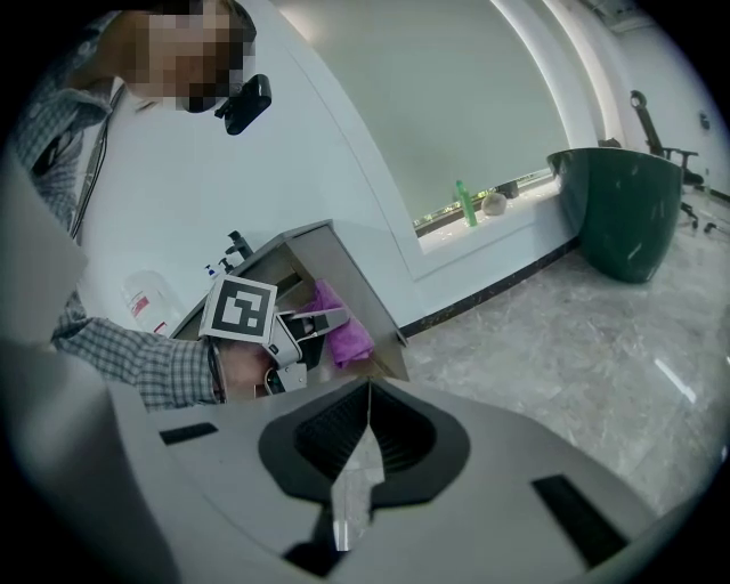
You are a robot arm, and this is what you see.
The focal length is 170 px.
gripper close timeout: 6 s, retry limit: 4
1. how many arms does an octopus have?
An octopus has eight arms.
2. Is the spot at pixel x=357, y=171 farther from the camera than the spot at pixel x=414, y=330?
No
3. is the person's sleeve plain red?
No, the sleeve is a grey-blue and white check.
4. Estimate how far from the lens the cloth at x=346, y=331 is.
265 mm
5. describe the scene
A fisheye view of a bright room with a grey marble-look floor and white walls. A person in a checked shirt is holding a gripper device with a square black-and-white marker next to a cabinet with a purple cloth. There's a lit wall recess behind, plus a big dark green piece of furniture and an office chair off to the right.
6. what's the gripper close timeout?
The gripper close timeout is 6 s.
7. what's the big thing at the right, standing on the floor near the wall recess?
a dark green, rounded desk or counter
